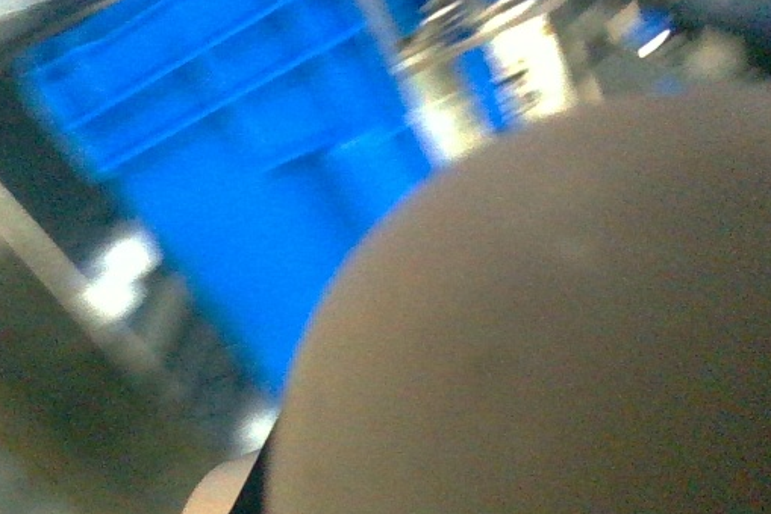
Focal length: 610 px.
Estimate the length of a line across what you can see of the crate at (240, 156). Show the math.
Real size ≈ 15.4 cm
Edges: (149, 225), (380, 52)
Size in pixels = √((380 − 149)² + (225 − 52)²) = 289 px
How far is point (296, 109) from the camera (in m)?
0.297
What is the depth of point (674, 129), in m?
0.067
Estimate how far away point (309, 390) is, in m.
0.077
